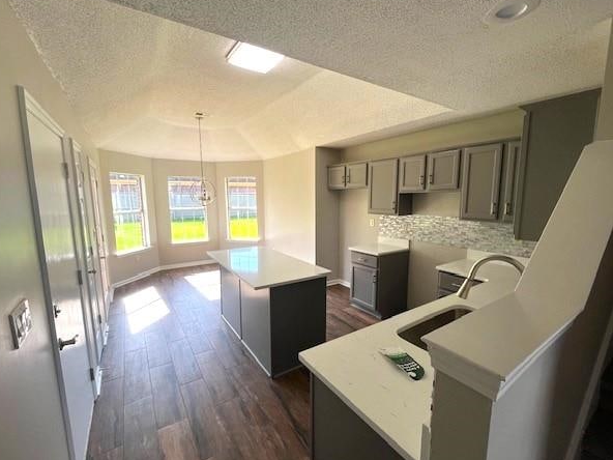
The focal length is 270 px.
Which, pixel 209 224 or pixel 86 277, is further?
pixel 209 224

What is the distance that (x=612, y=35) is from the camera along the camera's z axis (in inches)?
55.2

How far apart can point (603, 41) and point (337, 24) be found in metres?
1.52

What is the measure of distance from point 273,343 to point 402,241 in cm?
244

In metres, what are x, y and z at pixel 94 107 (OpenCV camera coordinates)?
(-2.13, -1.23, 2.68)

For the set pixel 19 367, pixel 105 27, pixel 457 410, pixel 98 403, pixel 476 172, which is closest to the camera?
pixel 457 410

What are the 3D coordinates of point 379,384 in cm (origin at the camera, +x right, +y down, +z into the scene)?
(29, 62, 108)

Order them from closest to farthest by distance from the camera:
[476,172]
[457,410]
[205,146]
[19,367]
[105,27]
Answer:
[457,410] → [19,367] → [105,27] → [476,172] → [205,146]

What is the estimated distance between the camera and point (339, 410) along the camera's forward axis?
115cm

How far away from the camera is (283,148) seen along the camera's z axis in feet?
17.1

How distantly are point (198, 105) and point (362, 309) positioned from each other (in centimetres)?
371

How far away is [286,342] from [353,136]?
2909 mm

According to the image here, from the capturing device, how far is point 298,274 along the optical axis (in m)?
2.59

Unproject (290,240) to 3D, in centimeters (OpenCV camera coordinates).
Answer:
(-34, 23, 551)

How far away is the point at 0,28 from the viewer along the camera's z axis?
106cm

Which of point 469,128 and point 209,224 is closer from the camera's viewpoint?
point 469,128

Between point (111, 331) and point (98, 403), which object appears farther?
point (111, 331)

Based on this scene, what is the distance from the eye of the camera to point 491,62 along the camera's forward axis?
68.0 inches

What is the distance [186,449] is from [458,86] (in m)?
3.22

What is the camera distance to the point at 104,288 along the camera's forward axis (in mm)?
3607

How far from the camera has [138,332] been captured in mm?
3251

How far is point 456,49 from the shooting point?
1555 millimetres

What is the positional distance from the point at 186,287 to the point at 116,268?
1.28m
